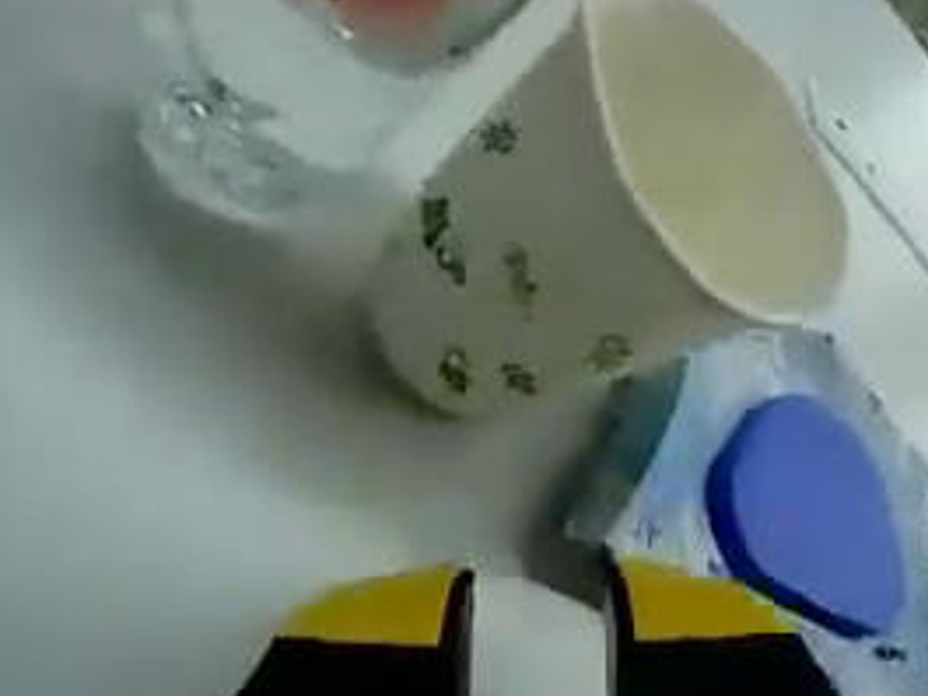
What's the overall length of the paper cup, in cm? Number only.
9.0
Can you see whether the paper cup or the small blue tissue packet at pixel column 751, row 466 is farther from the camera?
small blue tissue packet
Is the paper cup's width bigger than 10 centimeters? Answer yes or no.
no
